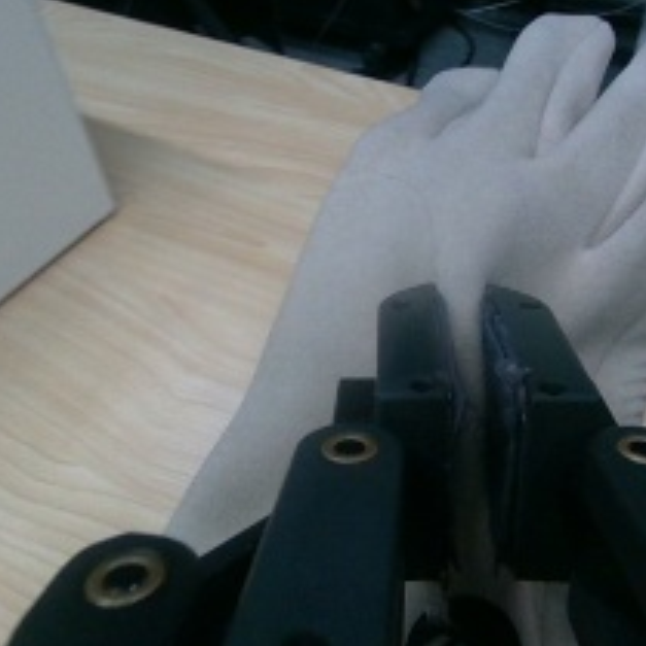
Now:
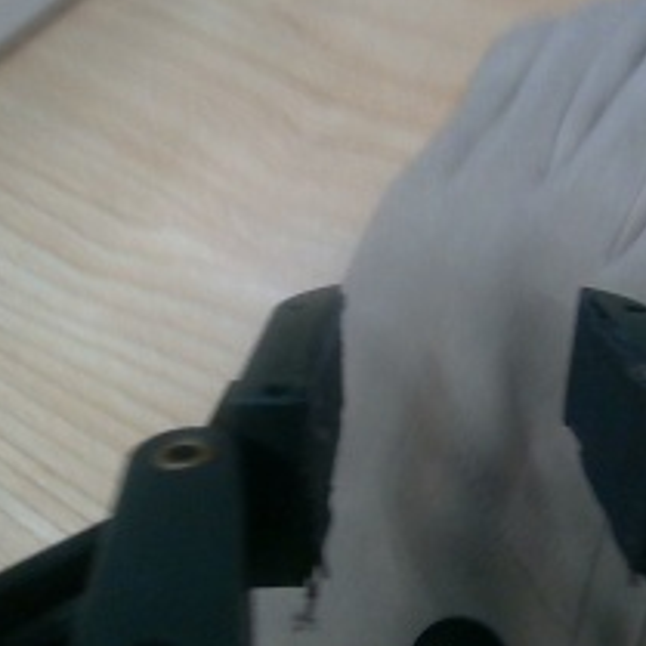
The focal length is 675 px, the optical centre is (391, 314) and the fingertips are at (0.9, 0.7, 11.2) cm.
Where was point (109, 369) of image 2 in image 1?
[33, 567]
